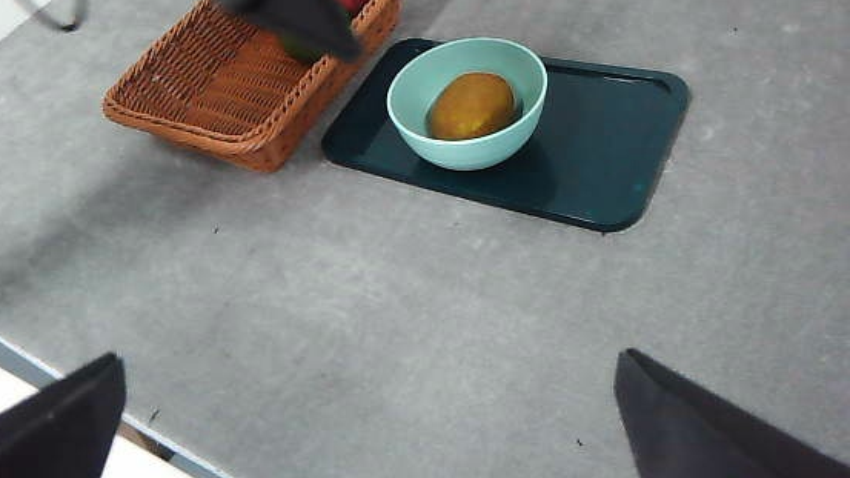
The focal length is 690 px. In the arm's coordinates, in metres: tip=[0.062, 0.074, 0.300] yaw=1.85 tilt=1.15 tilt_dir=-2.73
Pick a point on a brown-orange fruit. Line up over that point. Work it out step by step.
Brown-orange fruit: pixel (469, 106)
Spot straight below the gripper: below the picture
Gap right in the picture ≈ 0.011 m
Gap up in the picture ≈ 0.351 m
Picture right, in the arm's axes = (cos(yaw), sin(yaw)) = (cos(1.85), sin(1.85)) = (-0.276, 0.961)
Picture up, in the arm's axes = (-sin(yaw), cos(yaw)) = (-0.961, -0.276)
Move = gap right × picture right + gap up × picture up = 0.011 × (-0.276, 0.961) + 0.351 × (-0.961, -0.276) = (-0.340, -0.086) m
New position = tip + move = (0.062, 0.074) + (-0.340, -0.086) = (-0.278, -0.012) m
Length of the move = √((-0.340)² + (-0.086)²) = 0.351 m
Already lined up (within 0.02 m)? 0.351 ≥ 0.02, so no
